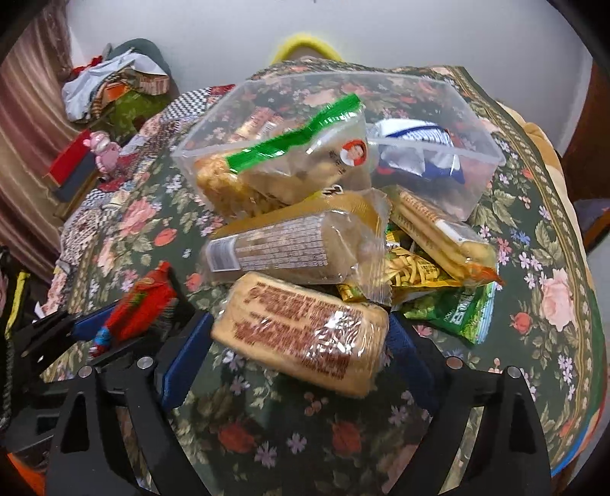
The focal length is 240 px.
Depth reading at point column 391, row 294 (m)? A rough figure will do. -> Roughly 0.10 meters.
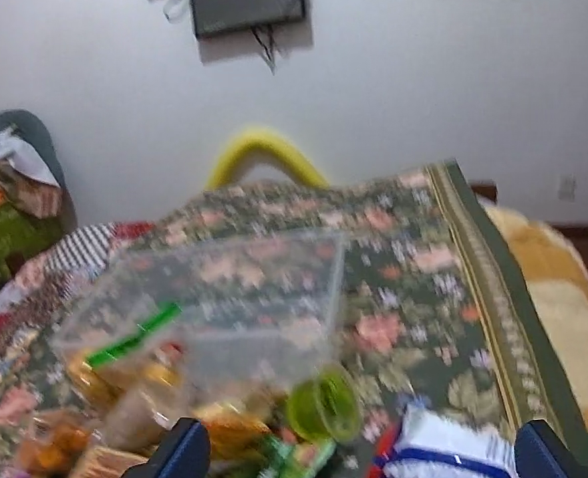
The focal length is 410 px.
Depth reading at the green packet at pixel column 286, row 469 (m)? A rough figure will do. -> Roughly 0.22 meters.
